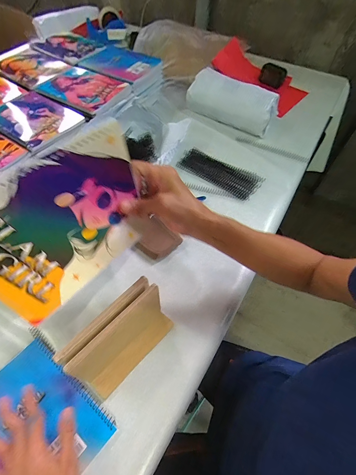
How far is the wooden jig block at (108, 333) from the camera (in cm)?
35.3
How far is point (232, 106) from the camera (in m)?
0.647
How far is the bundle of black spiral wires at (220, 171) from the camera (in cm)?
60.4
